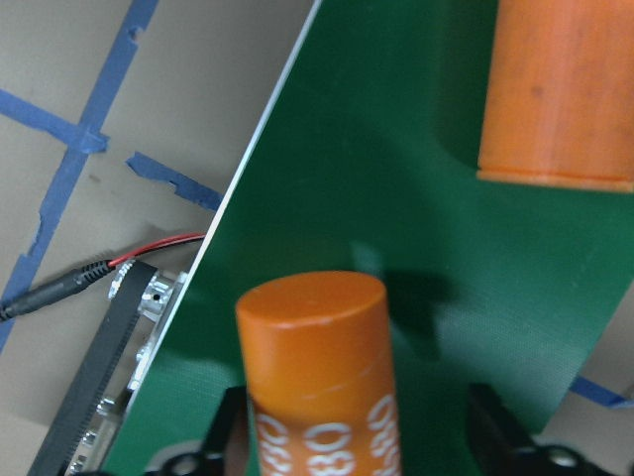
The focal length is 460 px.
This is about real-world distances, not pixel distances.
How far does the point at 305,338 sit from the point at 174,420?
7.8cm

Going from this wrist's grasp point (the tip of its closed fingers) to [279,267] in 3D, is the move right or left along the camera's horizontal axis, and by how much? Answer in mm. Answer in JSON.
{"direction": "left", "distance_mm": 26}

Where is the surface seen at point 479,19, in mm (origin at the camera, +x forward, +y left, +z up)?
(149, -52, 72)

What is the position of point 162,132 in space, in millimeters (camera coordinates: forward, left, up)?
(215, 73, 50)

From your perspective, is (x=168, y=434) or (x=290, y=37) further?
(x=290, y=37)

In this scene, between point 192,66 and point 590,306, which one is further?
point 192,66

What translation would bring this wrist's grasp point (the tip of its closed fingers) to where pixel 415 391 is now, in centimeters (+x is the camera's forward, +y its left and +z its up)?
(1.0, -2.3, 0.1)

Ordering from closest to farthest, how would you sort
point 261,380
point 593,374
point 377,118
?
1. point 261,380
2. point 377,118
3. point 593,374

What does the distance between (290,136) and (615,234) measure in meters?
0.122

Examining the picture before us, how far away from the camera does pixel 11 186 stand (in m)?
0.213

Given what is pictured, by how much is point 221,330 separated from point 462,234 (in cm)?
9.1

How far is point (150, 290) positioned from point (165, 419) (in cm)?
5.1

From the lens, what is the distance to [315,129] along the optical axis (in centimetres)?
15.1

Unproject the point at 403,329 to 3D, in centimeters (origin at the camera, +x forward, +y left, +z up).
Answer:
(16.6, -3.0, -3.2)

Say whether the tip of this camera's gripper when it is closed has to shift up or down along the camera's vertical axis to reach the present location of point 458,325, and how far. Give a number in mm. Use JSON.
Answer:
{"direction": "up", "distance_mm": 26}

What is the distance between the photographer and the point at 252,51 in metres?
0.212

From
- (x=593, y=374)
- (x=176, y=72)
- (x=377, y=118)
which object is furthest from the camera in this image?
(x=593, y=374)

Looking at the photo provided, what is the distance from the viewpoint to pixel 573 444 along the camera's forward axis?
271mm

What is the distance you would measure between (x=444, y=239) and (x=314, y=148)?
0.181 ft

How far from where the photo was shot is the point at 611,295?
0.169 meters

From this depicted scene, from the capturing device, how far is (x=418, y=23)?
14.8 cm

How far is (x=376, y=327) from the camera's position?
126 mm

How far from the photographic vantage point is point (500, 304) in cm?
16.7

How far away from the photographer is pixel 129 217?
221 millimetres

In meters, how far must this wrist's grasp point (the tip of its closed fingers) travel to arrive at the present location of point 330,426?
0.039

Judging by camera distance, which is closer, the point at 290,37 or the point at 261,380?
the point at 261,380

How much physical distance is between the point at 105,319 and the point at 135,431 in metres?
0.046
